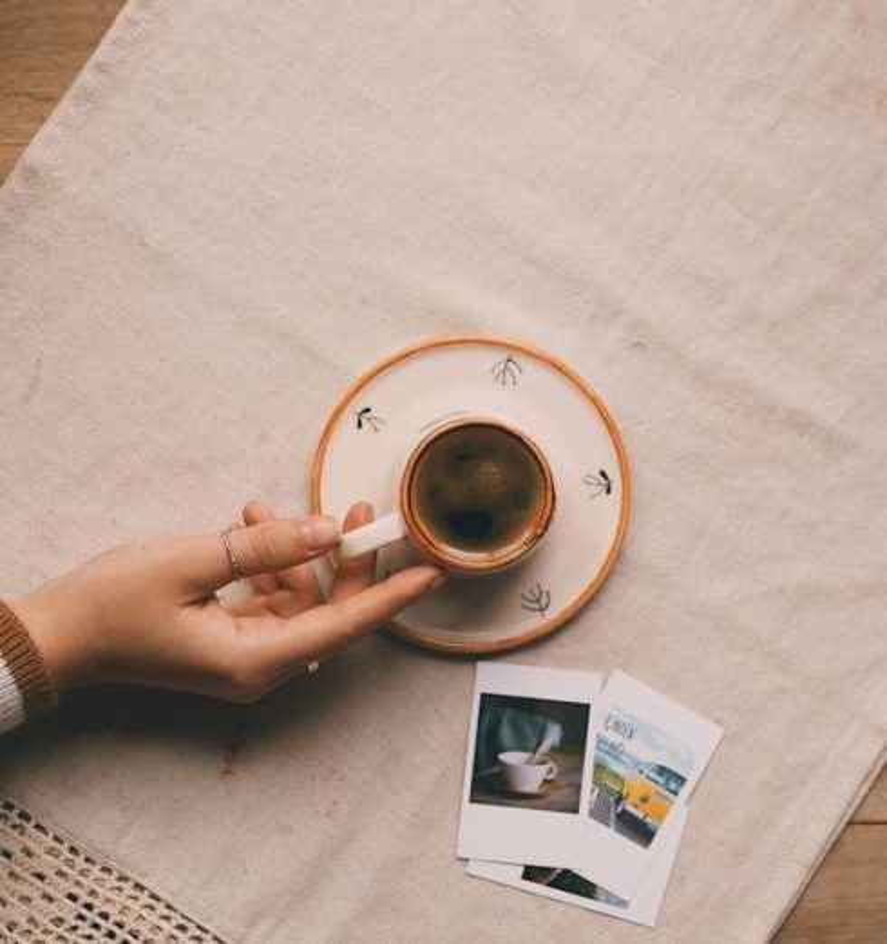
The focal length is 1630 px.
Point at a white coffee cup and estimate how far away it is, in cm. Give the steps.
Pixel: (420, 532)
Edge pixels: (339, 547), (553, 478)
Span in pixels = sqrt((553 - 339)^2 + (547 - 478)^2) = 225 px
Actual span: about 9.0 cm
Depth = focal length * actual span / span in pixels = 1630 * 9.0 / 225 = 65.2 cm
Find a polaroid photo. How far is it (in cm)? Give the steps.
Pixel: (639, 780)
Edge pixels: (612, 892), (659, 693)
Span in pixels = sqrt((659 - 612)^2 + (892 - 693)^2) = 204 px
Actual span: about 9.0 cm
Depth = focal length * actual span / span in pixels = 1630 * 9.0 / 204 = 71.9 cm
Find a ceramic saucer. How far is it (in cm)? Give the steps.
Pixel: (543, 420)
Edge pixels: (391, 355), (576, 612)
Span in pixels = sqrt((576 - 391)^2 + (612 - 355)^2) = 317 px
Actual span: about 13.7 cm
Depth = focal length * actual span / span in pixels = 1630 * 13.7 / 317 = 70.4 cm
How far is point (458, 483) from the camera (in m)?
0.670
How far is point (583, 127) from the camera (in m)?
0.729
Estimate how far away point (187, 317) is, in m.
0.727
